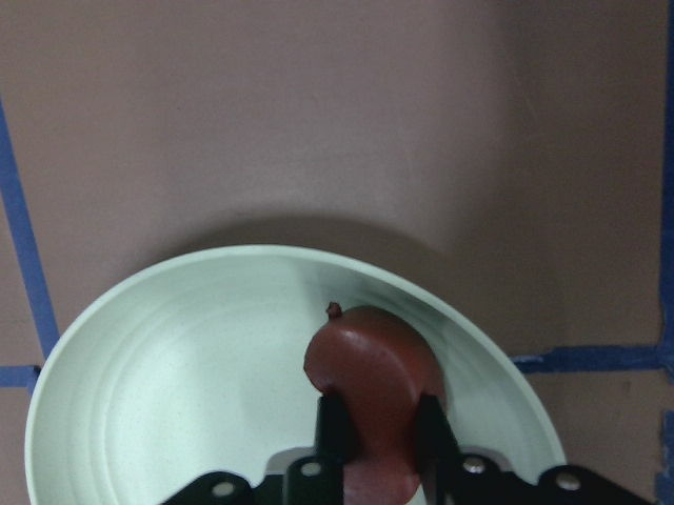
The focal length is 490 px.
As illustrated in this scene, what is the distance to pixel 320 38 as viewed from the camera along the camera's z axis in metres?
0.160

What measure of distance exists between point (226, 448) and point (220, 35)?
156 mm

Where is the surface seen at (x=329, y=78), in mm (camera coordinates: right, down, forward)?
(-4, -59, 163)

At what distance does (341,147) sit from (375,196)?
0.020 meters

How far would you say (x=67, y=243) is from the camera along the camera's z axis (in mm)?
191

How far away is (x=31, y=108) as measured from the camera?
0.180 m

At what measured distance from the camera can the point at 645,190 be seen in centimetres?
15.8

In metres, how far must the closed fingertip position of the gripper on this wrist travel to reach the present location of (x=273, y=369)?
0.047

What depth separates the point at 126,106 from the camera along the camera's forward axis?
0.175 metres

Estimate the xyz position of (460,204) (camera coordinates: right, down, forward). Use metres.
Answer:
(0.041, -0.017, 0.167)

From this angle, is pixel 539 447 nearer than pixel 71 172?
Yes

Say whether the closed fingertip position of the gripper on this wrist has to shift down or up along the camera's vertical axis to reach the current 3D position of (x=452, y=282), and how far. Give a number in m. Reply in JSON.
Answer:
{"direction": "up", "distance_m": 0.047}

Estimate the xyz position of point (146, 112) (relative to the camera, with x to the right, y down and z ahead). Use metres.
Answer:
(-0.069, -0.051, 0.174)

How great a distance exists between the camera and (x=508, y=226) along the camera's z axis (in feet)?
0.546

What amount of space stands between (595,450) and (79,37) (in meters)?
0.239

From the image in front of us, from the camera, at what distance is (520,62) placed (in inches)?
6.06

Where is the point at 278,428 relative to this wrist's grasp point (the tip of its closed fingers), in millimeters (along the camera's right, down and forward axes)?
(-36, 11, 31)

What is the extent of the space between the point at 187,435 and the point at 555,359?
144 mm

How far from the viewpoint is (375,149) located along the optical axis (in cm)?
16.6

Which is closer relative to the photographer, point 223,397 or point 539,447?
point 539,447

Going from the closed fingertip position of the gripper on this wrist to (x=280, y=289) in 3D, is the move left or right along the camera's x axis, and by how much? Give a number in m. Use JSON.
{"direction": "left", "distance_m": 0.033}

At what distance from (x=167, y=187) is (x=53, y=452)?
11.1cm

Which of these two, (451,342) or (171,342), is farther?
(171,342)

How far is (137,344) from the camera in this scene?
0.182 metres

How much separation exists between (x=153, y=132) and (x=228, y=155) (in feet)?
0.094
